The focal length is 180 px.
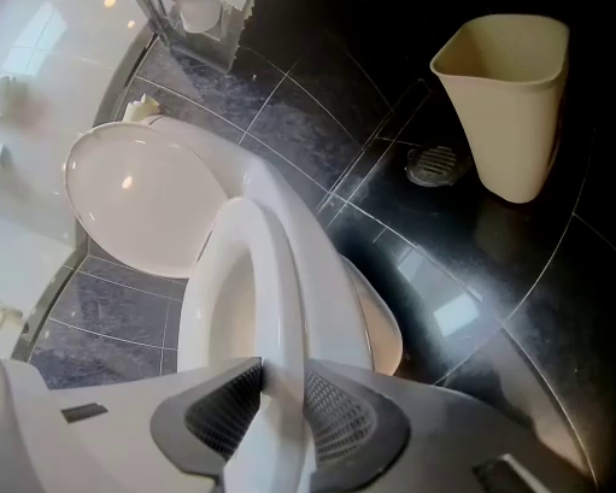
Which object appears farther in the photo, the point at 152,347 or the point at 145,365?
the point at 152,347

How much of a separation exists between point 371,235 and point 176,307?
0.786 m

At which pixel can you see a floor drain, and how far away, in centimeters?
(433,165), 48.6 centimeters

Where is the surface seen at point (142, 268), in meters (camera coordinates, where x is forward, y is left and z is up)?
(0.366, 0.435, -0.047)

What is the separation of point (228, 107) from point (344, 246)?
583 millimetres

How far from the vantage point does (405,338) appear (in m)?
0.398

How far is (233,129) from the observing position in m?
0.503

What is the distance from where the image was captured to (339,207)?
71.2cm

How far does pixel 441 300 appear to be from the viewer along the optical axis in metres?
0.373

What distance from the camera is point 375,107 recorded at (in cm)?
62.9

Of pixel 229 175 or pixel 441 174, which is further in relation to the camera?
pixel 441 174

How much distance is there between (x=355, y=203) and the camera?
665mm

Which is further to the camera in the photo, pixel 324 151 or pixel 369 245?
pixel 324 151

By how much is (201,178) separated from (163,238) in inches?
7.01

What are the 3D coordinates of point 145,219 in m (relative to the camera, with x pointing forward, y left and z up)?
(0.330, 0.376, 0.073)

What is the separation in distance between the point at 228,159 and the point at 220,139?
0.307 ft

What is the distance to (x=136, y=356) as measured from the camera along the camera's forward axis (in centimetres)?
35.3

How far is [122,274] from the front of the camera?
1.678 ft
